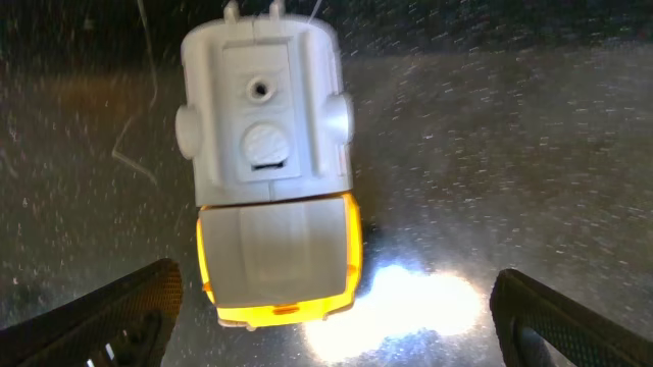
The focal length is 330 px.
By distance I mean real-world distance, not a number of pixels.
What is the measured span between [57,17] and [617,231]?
0.297 m

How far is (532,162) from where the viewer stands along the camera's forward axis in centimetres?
17.1

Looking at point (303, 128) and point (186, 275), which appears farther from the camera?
point (186, 275)

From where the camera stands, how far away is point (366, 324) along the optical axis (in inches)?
6.29

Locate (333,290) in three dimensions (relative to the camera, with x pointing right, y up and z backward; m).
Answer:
(0.004, -0.030, -0.093)

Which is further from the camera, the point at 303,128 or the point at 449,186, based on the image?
the point at 449,186

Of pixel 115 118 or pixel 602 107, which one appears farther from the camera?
pixel 602 107

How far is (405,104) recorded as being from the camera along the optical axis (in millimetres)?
166

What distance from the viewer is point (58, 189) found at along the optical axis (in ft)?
0.481

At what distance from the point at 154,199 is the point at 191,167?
0.022m

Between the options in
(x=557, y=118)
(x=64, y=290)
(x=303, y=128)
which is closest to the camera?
(x=303, y=128)

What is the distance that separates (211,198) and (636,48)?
0.235 meters

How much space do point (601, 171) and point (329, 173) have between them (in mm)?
170

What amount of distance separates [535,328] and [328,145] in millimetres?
67

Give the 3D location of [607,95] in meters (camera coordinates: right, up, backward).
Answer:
(0.156, 0.048, -0.177)

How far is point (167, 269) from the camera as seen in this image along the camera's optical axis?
9.1cm

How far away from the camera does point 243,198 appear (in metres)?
0.088

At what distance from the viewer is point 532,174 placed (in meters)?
0.171

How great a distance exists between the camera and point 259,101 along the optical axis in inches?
3.45

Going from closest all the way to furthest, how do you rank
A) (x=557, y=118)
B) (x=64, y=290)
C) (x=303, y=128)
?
1. (x=303, y=128)
2. (x=64, y=290)
3. (x=557, y=118)

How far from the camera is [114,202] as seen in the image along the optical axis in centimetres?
14.9

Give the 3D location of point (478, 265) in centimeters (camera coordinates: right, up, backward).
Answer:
(8.0, -4.1, -16.6)
